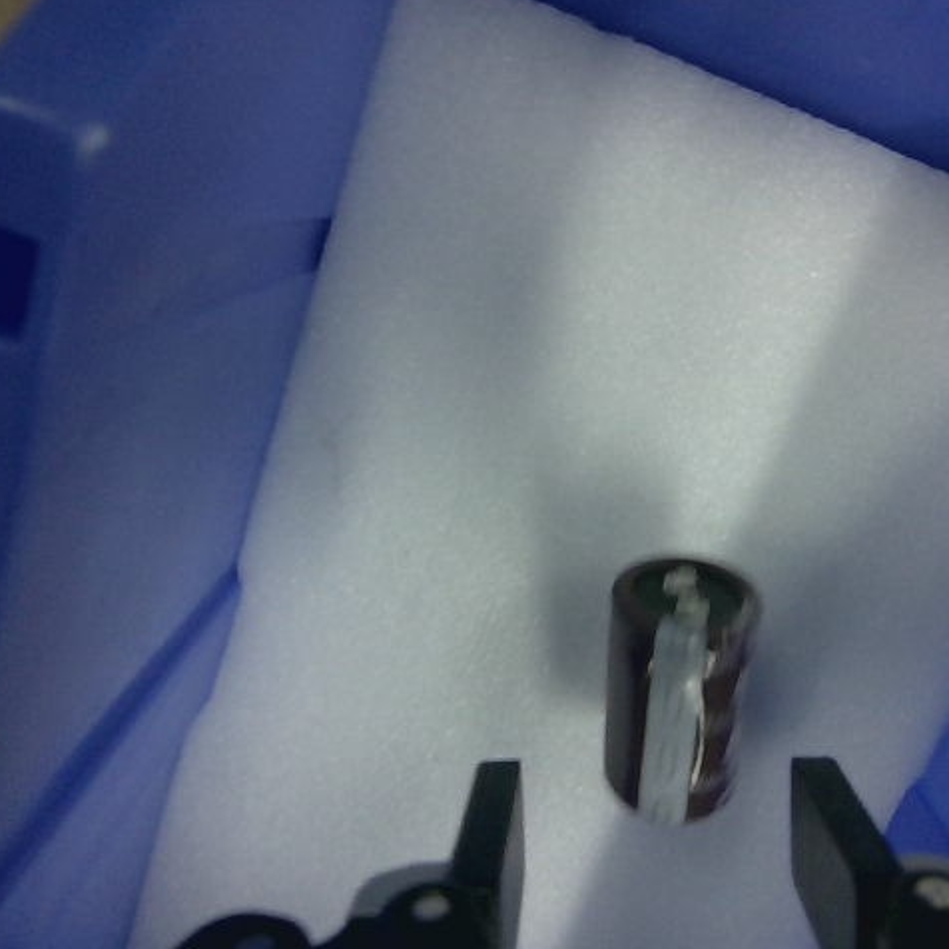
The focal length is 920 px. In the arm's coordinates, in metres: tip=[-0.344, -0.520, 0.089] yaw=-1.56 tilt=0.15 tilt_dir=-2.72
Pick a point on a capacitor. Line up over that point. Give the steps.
Capacitor: pixel (682, 629)
Where the gripper would land: (628, 686)
Gap right in the image ≈ 0.011 m
Gap up in the image ≈ 0.015 m
Image right, in the arm's axes = (cos(yaw), sin(yaw)) = (cos(-1.56), sin(-1.56)) = (0.011, -1.000)
Image up, in the arm's axes = (-sin(yaw), cos(yaw)) = (1.000, 0.011)
Move = gap right * image right + gap up * image up = 0.011 * (0.011, -1.000) + 0.015 * (1.000, 0.011) = (0.015, -0.011) m
New position = tip + move = (-0.344, -0.520) + (0.015, -0.011) = (-0.329, -0.531) m
Distance to move = sqrt(0.015^2 + (-0.011)^2) = 0.019 m
Lined up to begin with (within 0.02 m)? 0.019 < 0.02, so yes
